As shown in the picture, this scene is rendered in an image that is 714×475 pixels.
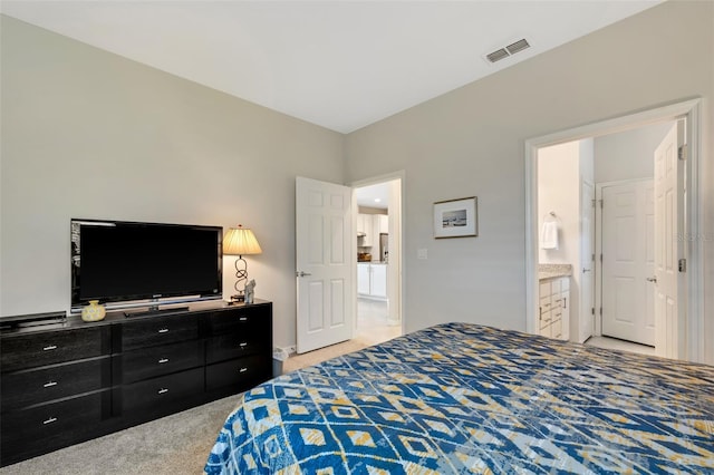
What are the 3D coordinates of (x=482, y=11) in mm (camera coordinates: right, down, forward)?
(851, -1533, 2123)

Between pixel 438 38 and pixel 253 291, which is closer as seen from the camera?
pixel 438 38

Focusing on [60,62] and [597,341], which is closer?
[60,62]

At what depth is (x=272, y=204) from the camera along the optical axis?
3.54 metres

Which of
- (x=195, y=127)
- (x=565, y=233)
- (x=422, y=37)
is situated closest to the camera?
(x=422, y=37)

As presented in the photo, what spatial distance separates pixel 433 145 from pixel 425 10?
1383mm

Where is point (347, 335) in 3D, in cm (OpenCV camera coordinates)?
(-12, 129, 412)

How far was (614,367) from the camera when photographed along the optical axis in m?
1.30

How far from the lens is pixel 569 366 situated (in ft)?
4.33

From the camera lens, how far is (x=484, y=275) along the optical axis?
9.56 feet

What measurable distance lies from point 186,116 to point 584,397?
135 inches

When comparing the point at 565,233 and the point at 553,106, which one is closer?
the point at 553,106

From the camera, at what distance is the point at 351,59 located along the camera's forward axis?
2.64 m

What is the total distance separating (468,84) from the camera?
3.05 m

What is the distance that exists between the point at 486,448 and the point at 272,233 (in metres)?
3.08

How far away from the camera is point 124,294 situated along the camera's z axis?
91.7 inches

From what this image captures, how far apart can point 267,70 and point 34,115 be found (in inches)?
67.4

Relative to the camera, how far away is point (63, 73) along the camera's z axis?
2.32m

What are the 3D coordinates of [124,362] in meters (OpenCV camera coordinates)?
(-1.57, 0.85, 2.11)

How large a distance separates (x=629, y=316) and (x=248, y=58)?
5206 mm

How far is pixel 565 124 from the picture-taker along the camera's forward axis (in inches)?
97.7

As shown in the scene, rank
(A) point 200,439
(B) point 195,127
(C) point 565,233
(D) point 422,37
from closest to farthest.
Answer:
(A) point 200,439 < (D) point 422,37 < (B) point 195,127 < (C) point 565,233

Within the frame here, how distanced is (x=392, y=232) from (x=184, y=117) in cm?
351
